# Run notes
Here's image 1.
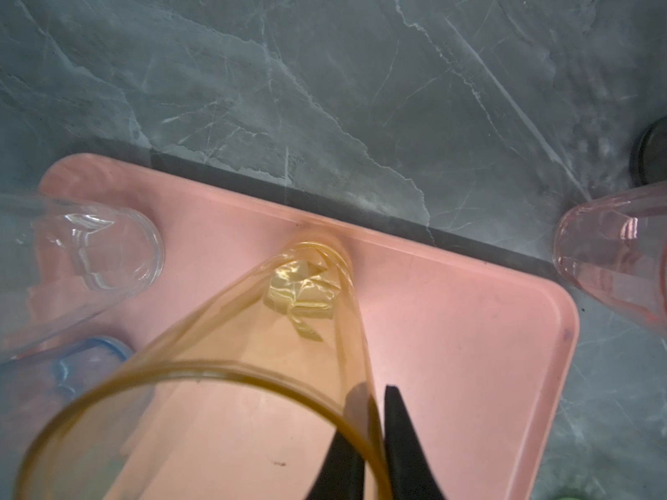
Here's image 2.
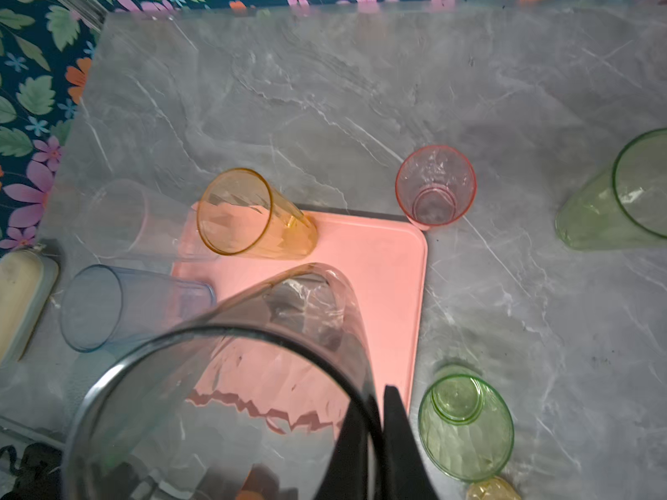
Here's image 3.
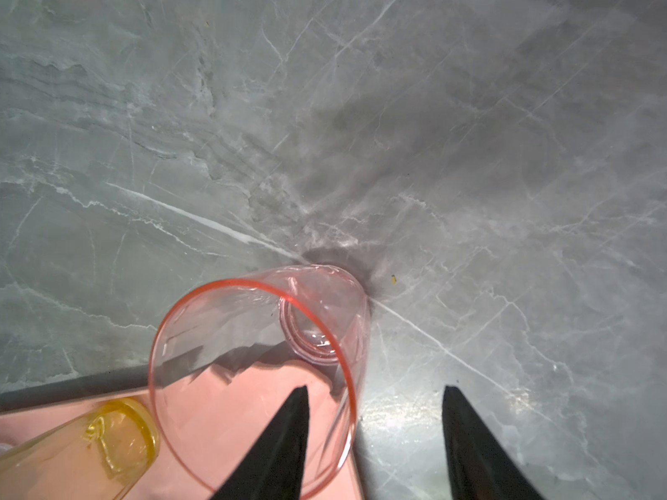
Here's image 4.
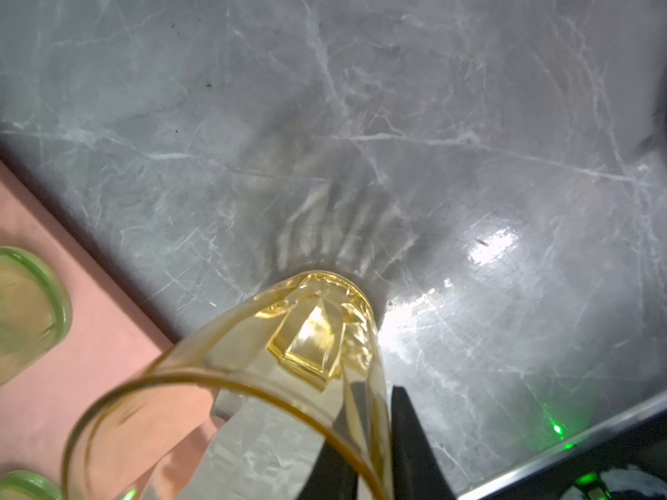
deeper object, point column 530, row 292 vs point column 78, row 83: Point column 78, row 83.
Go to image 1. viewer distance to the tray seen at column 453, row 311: 8.0 inches.
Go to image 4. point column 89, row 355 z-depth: 7.6 inches.
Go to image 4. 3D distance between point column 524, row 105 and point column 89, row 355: 10.7 inches.
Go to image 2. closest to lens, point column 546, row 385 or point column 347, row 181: Point column 546, row 385.
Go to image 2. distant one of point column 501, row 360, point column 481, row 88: Point column 481, row 88.
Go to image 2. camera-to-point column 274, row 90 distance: 18.9 inches.
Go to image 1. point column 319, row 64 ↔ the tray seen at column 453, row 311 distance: 7.6 inches.
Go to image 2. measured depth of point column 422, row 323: 13.9 inches.
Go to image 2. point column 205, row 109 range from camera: 20.4 inches.
